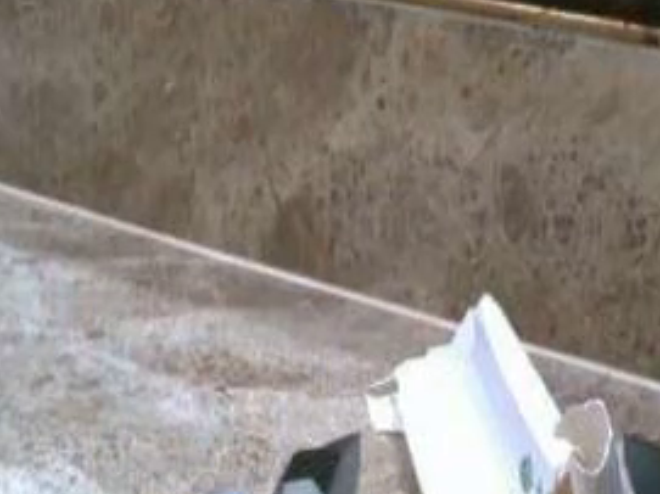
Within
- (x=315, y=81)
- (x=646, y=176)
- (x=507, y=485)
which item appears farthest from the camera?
(x=315, y=81)

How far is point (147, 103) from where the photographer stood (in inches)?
18.99

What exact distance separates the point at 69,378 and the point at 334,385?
11.7 centimetres

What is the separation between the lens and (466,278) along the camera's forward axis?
0.409 meters

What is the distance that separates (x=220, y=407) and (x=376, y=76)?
147 millimetres

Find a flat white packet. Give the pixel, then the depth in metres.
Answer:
[473, 446], 0.297 metres

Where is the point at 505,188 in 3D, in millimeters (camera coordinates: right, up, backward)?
(88, 22, -389)

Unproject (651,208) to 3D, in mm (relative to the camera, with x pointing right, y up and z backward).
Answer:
(151, 14, -356)

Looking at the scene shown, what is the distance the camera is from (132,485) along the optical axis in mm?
317

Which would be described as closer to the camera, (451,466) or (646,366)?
(451,466)

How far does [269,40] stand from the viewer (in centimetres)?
43.4

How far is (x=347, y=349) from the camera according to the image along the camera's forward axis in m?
0.397

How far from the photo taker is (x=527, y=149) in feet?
1.243

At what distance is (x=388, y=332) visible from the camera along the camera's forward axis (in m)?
0.411

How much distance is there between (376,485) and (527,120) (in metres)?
0.152

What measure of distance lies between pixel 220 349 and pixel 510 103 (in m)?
0.166

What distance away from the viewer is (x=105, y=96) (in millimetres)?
496

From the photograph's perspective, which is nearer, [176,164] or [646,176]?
[646,176]
